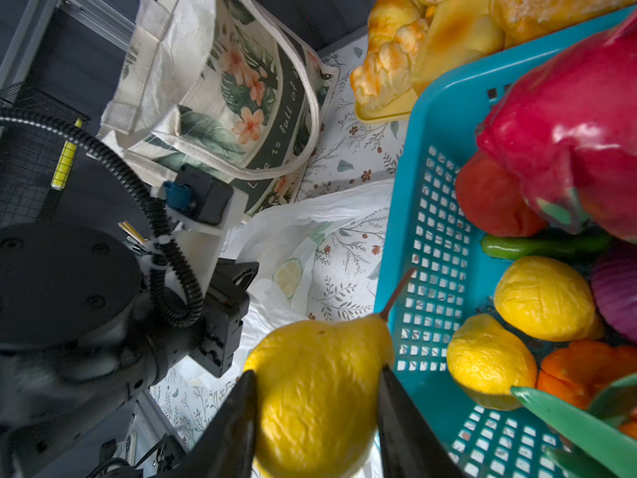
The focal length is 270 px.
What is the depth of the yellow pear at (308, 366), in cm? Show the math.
Actual span ≈ 4.4 cm
Edge pixels: (250, 354), (379, 381)
Span in pixels = sqrt((379 - 250)^2 + (381 - 354)^2) = 132 px
Depth = focal length * actual span / span in pixels = 270 * 4.4 / 132 = 9.0 cm
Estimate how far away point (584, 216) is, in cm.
12.3
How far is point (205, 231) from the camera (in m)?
0.18
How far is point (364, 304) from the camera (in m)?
0.32
